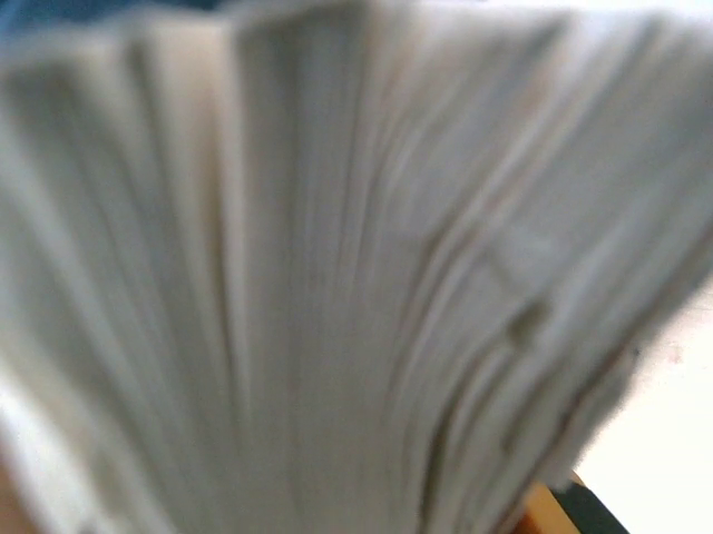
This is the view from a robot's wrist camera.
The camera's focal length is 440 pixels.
- In this picture, how far from the camera is pixel [619, 452], in m? Reply in plain English.
- Seen from the camera, pixel [619, 452] lies at a depth of 0.215 m.
- Tell me how far into the scene pixel [680, 365] sits, measured from the camera. In m, please. Reply in plain English.
- Pixel [680, 365] has a depth from the camera of 0.185 m.
- Depth-wise, pixel [612, 503] or pixel [687, 416]: which comes first? Reply in plain English.
- Of pixel [687, 416] and pixel [612, 503], the one nearer the lens is pixel [687, 416].
- the camera and pixel [657, 438] less than 0.47 m apart?
- Yes
- Tell me if pixel [674, 376] is nearer to the camera than 0.24 m.
- Yes
- In three-dimensional space, how far apart are pixel [619, 452] and pixel [657, 438], in m? Reply in plain English.
- Taking depth into account, pixel [619, 452] and pixel [657, 438] are 0.023 m apart.
